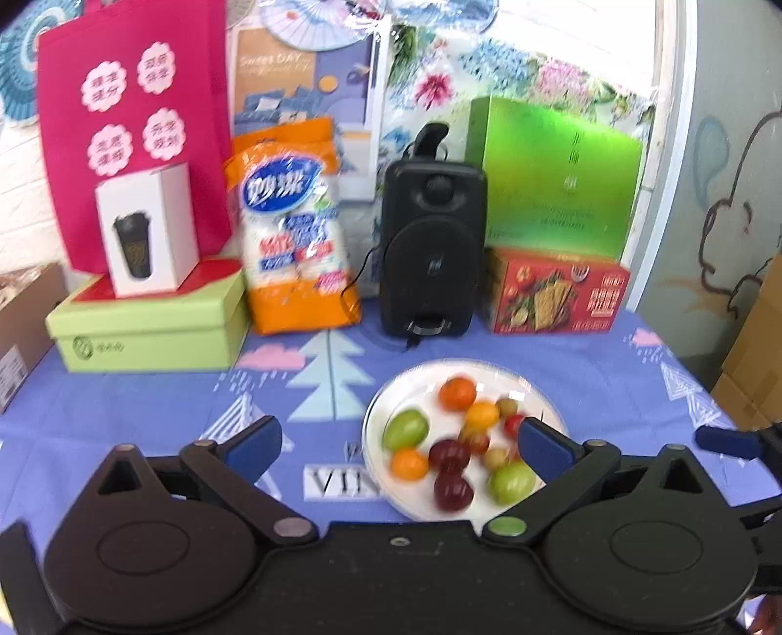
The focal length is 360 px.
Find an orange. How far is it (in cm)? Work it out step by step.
Pixel: (408, 464)
Opposite edges: (390, 465), (428, 465)
Size in pixels = 428 - 390 = 38 px
True size ≈ 3.2 cm
Depth = focal length × true size / size in pixels = 360 × 3.2 / 38 = 30.3 cm
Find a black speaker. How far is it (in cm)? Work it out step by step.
Pixel: (433, 221)
Opposite edges: (381, 229), (485, 233)
Size in pixels = √((485 - 381)² + (233 - 229)²) = 104 px
True size ≈ 12.1 cm
Depth = focal length × true size / size in pixels = 360 × 12.1 / 104 = 41.9 cm
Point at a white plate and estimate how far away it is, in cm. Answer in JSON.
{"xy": [414, 389], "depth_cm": 38.4}
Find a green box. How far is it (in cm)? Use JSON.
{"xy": [563, 175], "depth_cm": 42.9}
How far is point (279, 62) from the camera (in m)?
0.346
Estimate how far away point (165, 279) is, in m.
0.361
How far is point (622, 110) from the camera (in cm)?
43.1
